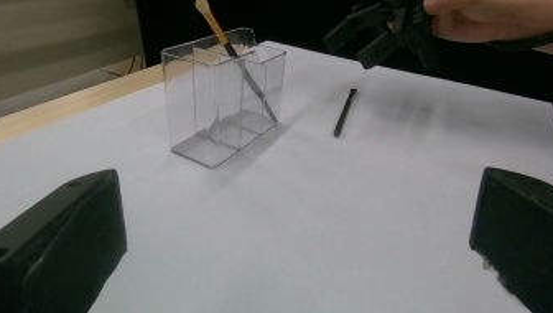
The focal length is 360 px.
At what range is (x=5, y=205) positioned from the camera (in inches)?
10.58

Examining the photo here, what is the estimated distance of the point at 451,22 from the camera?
433 millimetres

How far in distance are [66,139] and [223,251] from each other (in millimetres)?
222

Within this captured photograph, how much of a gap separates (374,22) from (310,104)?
0.13 meters

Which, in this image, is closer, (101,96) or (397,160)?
(397,160)

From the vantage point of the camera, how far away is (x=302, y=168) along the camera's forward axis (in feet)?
1.15

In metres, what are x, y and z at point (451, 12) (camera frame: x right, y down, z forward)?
(0.205, -0.169, 0.425)

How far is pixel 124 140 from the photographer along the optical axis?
1.195ft

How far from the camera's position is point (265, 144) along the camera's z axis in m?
0.38

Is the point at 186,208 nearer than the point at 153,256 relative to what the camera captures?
No

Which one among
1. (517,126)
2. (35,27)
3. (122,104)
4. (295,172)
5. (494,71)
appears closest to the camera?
(295,172)

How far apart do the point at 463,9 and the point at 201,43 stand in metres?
0.29

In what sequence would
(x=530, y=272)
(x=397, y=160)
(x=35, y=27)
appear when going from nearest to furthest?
1. (x=530, y=272)
2. (x=397, y=160)
3. (x=35, y=27)

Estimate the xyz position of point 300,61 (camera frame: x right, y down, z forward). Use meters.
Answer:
(0.041, -0.167, 0.632)

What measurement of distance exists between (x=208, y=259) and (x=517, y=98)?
0.55m

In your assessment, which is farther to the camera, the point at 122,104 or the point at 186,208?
the point at 122,104

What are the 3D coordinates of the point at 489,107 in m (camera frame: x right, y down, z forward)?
(0.303, -0.069, 0.520)

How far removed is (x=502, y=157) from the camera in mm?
402

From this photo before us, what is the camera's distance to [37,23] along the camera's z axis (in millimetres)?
1356

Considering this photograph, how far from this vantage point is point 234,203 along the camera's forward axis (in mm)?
298

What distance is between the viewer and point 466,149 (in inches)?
16.23

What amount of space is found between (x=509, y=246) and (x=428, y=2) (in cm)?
37.9

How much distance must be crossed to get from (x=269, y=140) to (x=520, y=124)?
343mm
